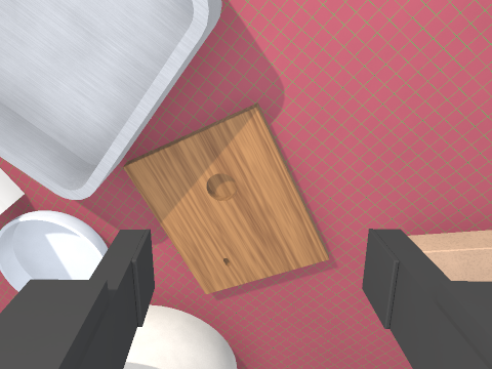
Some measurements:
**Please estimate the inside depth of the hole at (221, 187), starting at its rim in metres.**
About 0.008 m.

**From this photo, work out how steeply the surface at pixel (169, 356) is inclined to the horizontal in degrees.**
About 86 degrees.

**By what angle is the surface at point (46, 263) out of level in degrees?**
About 0 degrees.

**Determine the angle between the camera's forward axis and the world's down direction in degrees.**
About 29 degrees.

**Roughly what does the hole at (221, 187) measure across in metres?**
About 0.025 m.

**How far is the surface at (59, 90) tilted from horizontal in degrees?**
About 0 degrees.

